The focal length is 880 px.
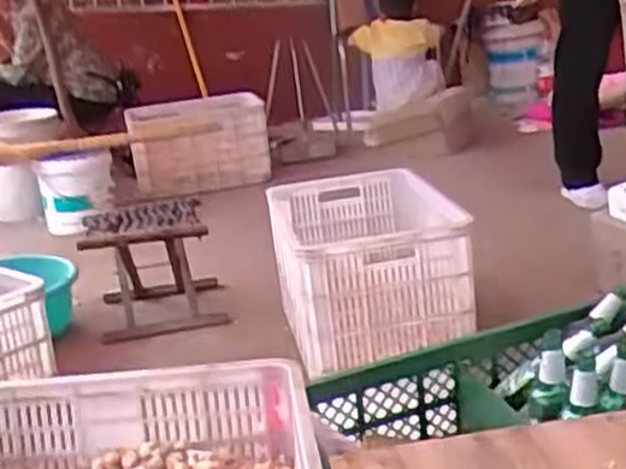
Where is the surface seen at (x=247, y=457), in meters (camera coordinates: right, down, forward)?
(-0.085, 0.290, 1.140)

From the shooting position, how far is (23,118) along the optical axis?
2.489 metres

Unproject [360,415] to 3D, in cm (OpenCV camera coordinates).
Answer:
(7.2, 27.6, 133.7)

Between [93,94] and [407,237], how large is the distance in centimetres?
150.6

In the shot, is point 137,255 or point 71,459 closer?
point 71,459

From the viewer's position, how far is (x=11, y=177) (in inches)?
100.20

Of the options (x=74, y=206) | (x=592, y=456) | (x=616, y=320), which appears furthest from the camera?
(x=74, y=206)

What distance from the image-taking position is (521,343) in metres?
1.382

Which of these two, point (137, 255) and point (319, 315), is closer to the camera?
point (319, 315)

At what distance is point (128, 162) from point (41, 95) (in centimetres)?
33.6

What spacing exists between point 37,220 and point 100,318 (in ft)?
2.264

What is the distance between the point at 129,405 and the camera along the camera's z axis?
1.134 metres

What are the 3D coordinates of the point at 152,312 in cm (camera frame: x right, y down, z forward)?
(-37.2, 18.0, 203.1)

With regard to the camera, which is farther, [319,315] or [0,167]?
[0,167]

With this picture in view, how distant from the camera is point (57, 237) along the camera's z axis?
100.17 inches

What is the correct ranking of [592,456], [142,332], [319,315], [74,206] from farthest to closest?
[74,206] > [142,332] > [319,315] > [592,456]

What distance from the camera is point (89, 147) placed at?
254.2 centimetres

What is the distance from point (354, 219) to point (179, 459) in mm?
977

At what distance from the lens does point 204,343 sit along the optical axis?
1941 mm

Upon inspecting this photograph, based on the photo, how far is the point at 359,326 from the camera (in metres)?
1.653

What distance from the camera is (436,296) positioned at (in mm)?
1654

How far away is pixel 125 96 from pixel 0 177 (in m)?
0.489

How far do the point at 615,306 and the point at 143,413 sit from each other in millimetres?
751
